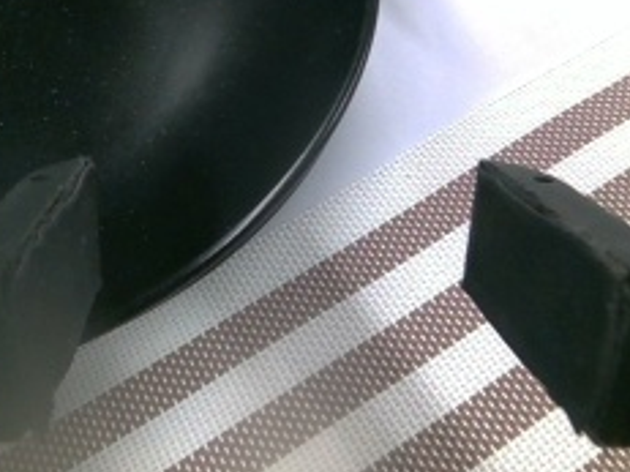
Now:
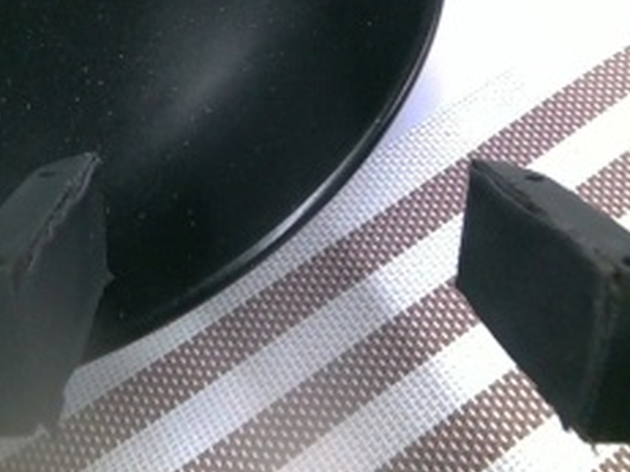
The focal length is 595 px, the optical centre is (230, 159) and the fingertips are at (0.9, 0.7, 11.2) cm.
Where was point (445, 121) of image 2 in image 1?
[445, 141]
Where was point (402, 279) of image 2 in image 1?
[392, 294]
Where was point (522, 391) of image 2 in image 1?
[501, 403]
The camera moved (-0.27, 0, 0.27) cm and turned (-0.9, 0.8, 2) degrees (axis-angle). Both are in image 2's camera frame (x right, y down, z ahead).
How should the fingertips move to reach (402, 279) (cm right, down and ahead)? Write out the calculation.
Same point in image 1: (392, 294)
Lens distortion: small
Corrected for the turn = (392, 294) rotated by (0.9, -0.8, -2) degrees = (387, 278)
Shift in x = 387 - 402 = -15 px
Pixels from centre = 387 - 230 = 157 px
Depth = (focal length · move right - pixels from centre · move ahead) / shift = (595 · (-0.27) - 157 · 0.27) / (-15) = (-160.65 - 42.39) / (-15) = -203.04 / (-15) = 13.5 cm
Right of the camera = (x - centre x) · depth / focal length = (402 - 230) · 13.5 / 595 = 3.9 cm
Down from the camera = (y - centre y) · depth / focal length = (279 - 159) · 13.5 / 595 = 2.7 cm
From the fingertips = (right, down, depth) - fingertips = (3.9, 2.7, 13.5) - (0.9, 0.7, 11.2) = (3.0, 2.0, 2.3) cm
Between the fingers? no
